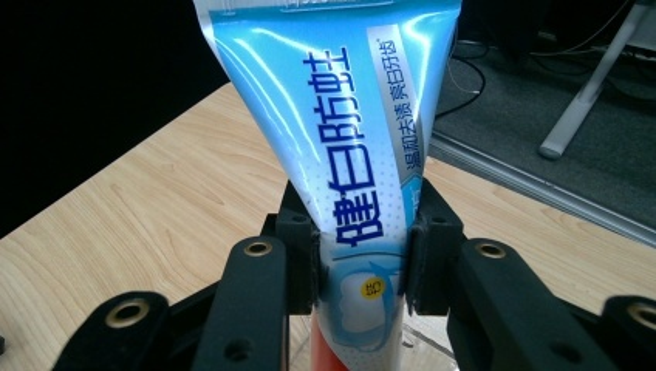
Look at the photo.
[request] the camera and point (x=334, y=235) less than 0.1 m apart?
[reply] yes
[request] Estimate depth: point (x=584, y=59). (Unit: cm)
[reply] 147.4 cm from the camera.
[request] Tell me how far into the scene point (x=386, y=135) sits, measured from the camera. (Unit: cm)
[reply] The depth is 8.1 cm.
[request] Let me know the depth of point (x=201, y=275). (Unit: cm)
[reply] The depth is 31.0 cm.
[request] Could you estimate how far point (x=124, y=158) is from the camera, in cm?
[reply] Somewhere near 42.6 cm.
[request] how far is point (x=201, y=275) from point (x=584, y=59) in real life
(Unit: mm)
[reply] Around 1824 mm.
